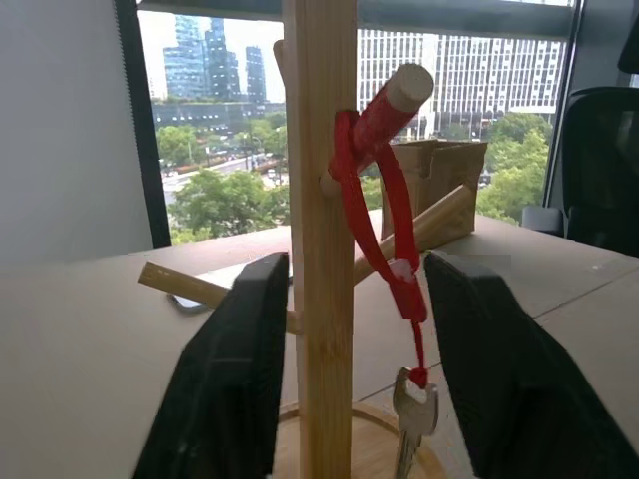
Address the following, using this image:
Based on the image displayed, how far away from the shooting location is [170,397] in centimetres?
6.4

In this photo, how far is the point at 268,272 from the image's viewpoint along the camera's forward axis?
0.097 meters

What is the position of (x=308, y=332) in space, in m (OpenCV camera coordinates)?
(-0.004, 0.033, 0.141)

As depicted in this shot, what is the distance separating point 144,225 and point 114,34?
32.4 cm

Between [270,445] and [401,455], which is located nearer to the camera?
[270,445]

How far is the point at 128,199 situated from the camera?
0.710 metres

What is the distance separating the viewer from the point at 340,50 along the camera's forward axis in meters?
0.118

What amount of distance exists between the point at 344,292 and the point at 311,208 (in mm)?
35

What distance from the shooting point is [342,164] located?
10.4 cm

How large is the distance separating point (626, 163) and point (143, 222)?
49.41 inches

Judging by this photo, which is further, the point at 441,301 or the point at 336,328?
the point at 336,328

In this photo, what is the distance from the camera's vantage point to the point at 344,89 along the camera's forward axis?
0.397 feet

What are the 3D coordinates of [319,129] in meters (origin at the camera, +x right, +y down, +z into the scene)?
(0.000, -0.034, 0.120)

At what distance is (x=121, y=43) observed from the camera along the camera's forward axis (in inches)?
24.88

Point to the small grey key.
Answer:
(413, 418)

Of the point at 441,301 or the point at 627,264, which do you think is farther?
the point at 627,264

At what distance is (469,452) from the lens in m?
0.079
